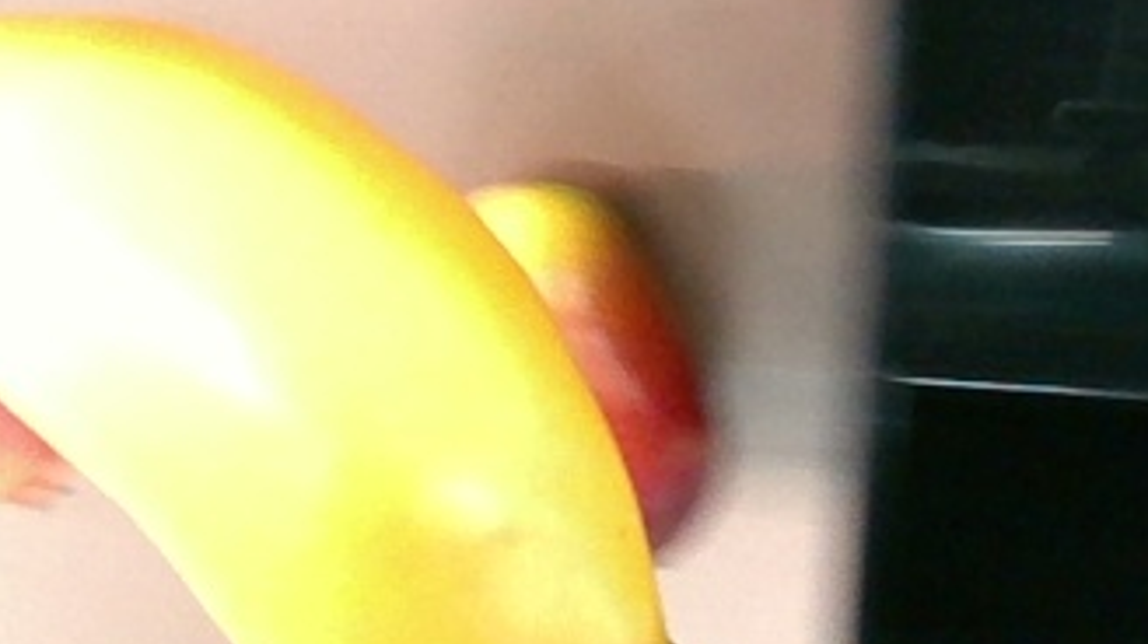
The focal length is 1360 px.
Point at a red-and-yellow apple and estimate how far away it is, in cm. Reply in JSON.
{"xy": [565, 229], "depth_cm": 34.5}
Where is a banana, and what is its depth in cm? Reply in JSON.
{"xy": [278, 341], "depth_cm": 10.0}
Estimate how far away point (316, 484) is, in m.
0.101
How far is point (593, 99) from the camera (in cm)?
35.9
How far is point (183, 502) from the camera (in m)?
0.104
